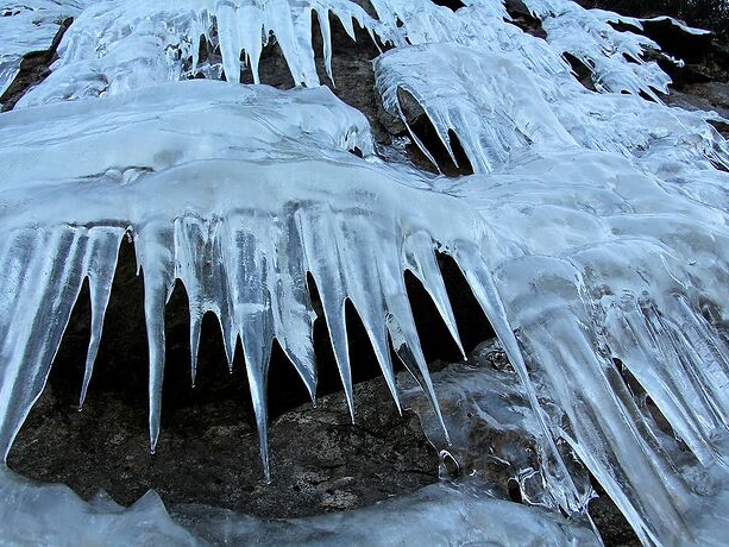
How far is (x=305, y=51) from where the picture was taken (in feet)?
10.0

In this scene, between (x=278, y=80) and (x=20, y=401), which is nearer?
(x=20, y=401)

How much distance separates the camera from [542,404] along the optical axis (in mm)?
1551

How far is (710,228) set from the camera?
1.98 meters

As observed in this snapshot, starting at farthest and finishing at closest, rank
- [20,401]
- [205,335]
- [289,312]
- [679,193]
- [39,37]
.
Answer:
[39,37] > [679,193] > [205,335] > [289,312] > [20,401]

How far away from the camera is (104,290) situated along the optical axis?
1.28 m

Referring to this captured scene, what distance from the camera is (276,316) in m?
1.33

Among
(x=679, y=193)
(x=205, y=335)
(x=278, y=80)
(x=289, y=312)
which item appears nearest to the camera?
(x=289, y=312)

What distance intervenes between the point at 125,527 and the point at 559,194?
1452 millimetres

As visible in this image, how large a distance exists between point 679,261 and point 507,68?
166 cm

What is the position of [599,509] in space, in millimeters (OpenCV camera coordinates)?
(450, 451, 1453)

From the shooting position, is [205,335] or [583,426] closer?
[583,426]

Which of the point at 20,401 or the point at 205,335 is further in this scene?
the point at 205,335

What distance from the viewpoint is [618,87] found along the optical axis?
14.5ft

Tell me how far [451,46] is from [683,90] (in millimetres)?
2442

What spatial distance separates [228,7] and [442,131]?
1052mm

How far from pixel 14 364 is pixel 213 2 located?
2378mm

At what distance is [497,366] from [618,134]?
7.10ft

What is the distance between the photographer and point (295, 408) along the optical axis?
5.47ft

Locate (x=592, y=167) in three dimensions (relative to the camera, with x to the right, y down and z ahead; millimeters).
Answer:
(710, -331, 2367)

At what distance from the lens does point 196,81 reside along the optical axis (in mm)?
2061

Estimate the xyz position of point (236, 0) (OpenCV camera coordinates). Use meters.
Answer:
(-0.53, -1.13, 3.15)

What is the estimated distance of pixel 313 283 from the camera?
1648 millimetres
